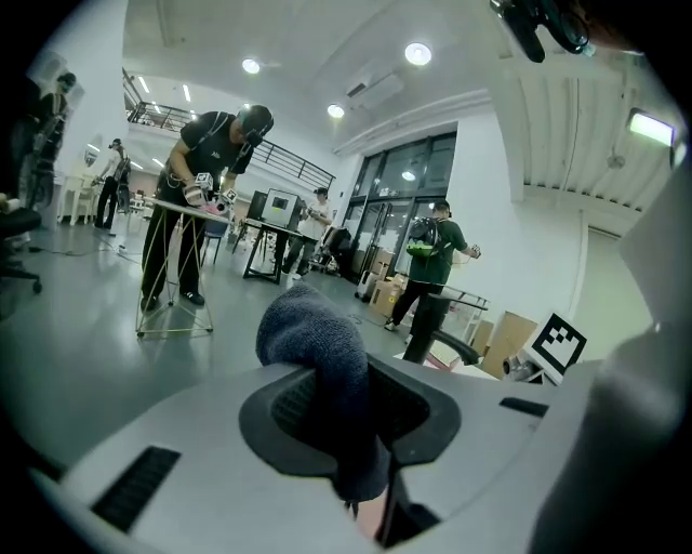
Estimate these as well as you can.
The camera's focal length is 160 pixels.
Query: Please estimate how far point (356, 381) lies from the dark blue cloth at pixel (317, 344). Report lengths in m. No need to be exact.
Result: ~0.03 metres
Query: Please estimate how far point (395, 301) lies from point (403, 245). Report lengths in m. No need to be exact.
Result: ~1.80 metres
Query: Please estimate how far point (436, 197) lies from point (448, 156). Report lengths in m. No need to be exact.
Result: ~1.18 metres
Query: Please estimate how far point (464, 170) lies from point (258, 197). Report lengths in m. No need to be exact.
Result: ~3.68 metres
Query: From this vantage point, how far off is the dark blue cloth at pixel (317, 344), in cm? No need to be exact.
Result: ~9 centimetres
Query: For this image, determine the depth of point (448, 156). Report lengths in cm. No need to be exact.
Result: ~304 centimetres
